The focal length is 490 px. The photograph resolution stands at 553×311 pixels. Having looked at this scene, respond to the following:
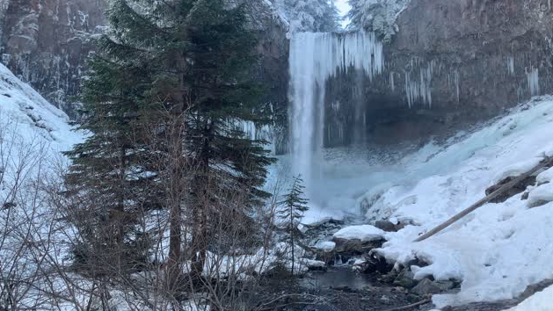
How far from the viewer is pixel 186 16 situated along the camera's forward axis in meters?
11.9

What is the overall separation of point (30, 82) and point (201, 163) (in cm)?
2181

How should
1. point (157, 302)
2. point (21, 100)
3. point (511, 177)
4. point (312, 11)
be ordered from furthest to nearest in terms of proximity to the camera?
point (312, 11) > point (21, 100) > point (511, 177) > point (157, 302)

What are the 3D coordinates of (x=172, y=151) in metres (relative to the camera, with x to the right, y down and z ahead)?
(-1.69, -0.06, 7.97)

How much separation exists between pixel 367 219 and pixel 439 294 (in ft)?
40.1

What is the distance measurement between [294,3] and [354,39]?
11.4 m

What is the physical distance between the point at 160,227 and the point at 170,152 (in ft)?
4.46

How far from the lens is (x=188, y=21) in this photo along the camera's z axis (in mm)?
11773

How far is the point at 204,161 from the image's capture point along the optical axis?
1164 cm

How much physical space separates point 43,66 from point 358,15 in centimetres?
1961

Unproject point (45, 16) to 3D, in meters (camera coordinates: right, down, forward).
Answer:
(-13.95, -8.41, 29.51)

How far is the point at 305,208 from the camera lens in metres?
14.2

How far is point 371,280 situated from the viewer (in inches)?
580

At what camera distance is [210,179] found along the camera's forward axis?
9.70 m

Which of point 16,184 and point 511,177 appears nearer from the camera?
point 16,184

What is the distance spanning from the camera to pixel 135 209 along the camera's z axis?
825cm

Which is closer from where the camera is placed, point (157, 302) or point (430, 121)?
point (157, 302)

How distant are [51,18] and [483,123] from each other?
2560 cm

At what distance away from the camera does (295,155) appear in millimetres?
30575

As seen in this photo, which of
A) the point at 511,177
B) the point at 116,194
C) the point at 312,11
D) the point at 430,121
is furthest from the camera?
the point at 312,11

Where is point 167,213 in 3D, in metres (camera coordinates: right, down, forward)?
(-1.69, 0.89, 7.58)

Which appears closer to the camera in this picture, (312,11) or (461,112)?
(461,112)

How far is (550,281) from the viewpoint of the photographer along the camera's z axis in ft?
29.9
